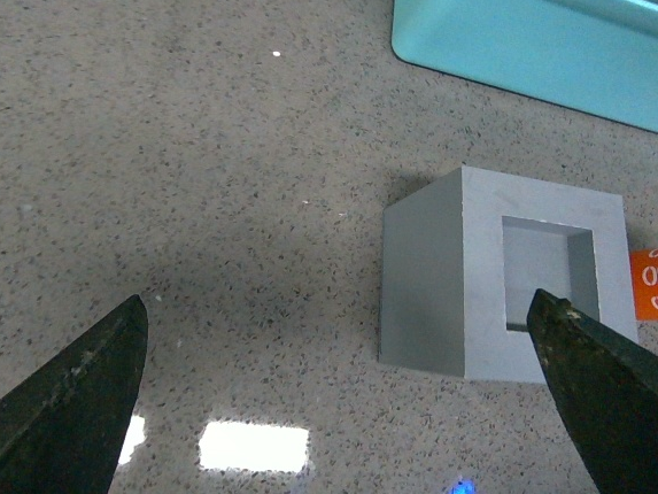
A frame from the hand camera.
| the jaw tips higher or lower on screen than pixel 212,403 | higher |
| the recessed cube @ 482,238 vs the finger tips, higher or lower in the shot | higher |
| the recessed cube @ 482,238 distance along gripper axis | 85 millimetres |
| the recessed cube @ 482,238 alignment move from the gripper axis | 71 millimetres right, 34 millimetres down |
